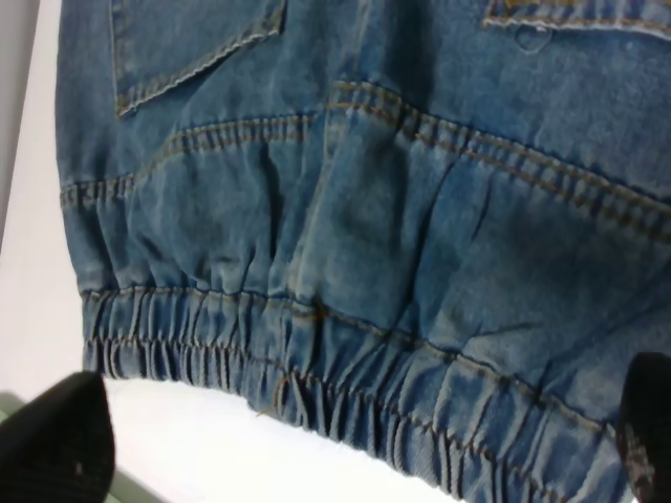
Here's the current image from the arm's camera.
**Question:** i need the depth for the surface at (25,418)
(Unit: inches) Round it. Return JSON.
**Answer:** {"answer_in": 4}

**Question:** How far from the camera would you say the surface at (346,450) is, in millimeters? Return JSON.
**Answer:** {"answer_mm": 285}

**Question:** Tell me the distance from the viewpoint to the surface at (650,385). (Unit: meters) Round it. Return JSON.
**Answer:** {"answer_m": 0.11}

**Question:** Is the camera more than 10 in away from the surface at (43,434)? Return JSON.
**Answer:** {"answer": false}

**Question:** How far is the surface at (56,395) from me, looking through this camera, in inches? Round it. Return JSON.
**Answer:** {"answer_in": 5}

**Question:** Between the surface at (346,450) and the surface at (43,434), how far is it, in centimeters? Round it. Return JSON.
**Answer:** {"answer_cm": 20}

